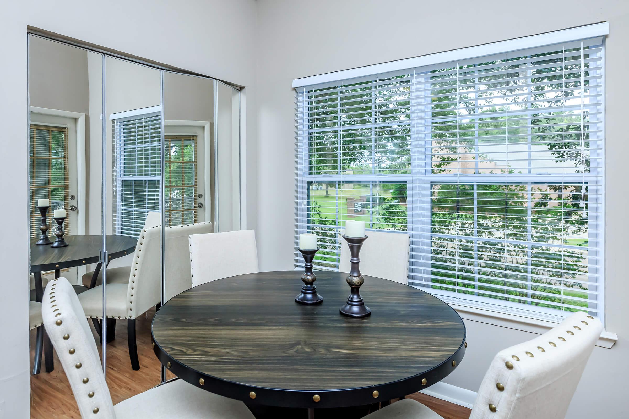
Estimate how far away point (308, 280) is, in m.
1.580
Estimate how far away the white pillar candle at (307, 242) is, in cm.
151.6
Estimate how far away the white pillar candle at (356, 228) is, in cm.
141.2
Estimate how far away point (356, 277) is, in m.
1.429
